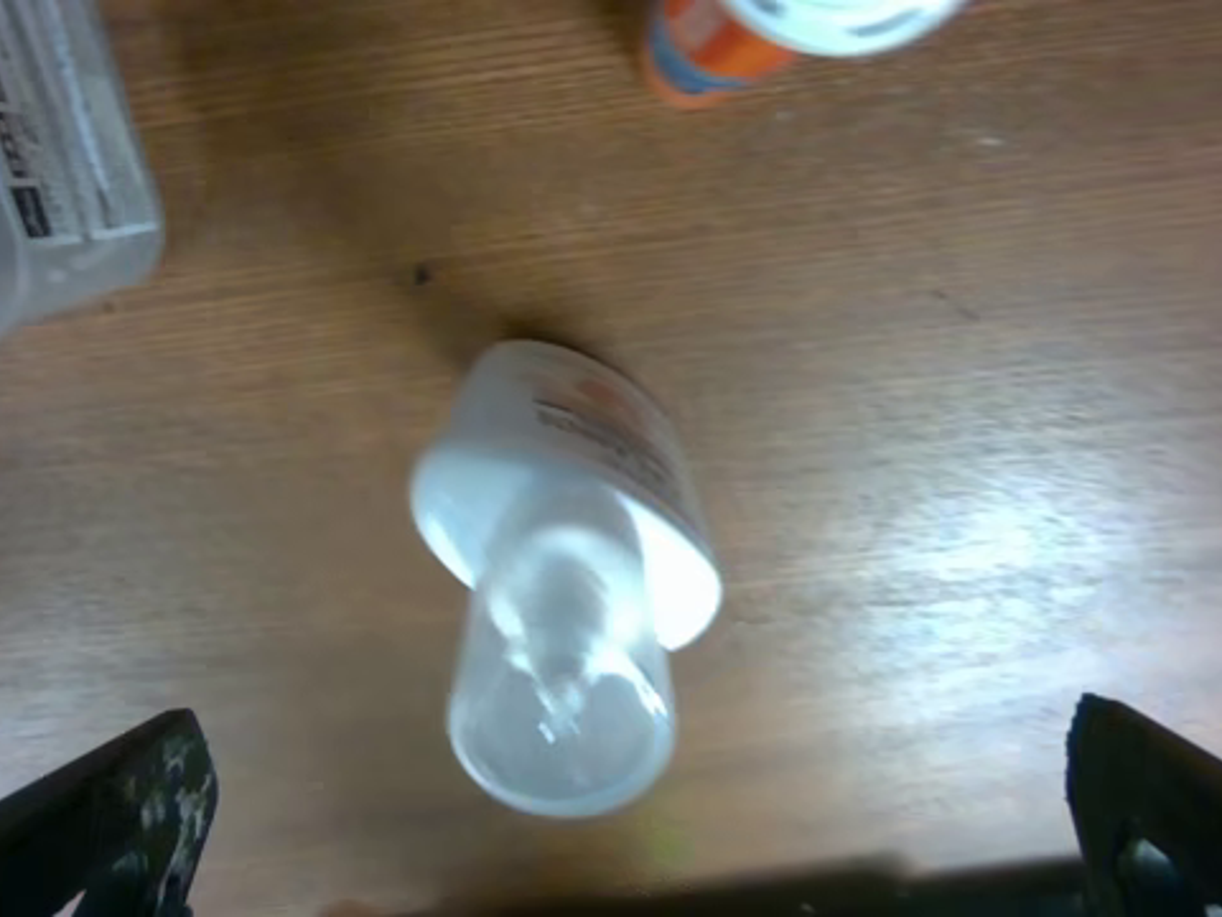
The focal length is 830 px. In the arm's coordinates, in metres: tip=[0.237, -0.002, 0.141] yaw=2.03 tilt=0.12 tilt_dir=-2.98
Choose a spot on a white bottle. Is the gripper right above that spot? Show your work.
White bottle: pixel (553, 500)
Spot straight below the gripper: (601, 676)
Gap right in the picture ≈ -0.008 m
Gap up in the picture ≈ 0.014 m
Picture right, in the arm's axes = (cos(yaw), sin(yaw)) = (cos(2.03), sin(2.03)) = (-0.443, 0.896)
Picture up, in the arm's axes = (-sin(yaw), cos(yaw)) = (-0.896, -0.443)
Move = gap right · picture right + gap up · picture up = -0.008 · (-0.443, 0.896) + 0.014 · (-0.896, -0.443) = (-0.009, -0.013) m
Goal = tip + move = (0.237, -0.002) + (-0.009, -0.013) = (0.228, -0.015) m
Distance to move = √((-0.009)² + (-0.013)²) = 0.016 m
Lined up (within 0.02 m)? 0.016 < 0.02, so yes
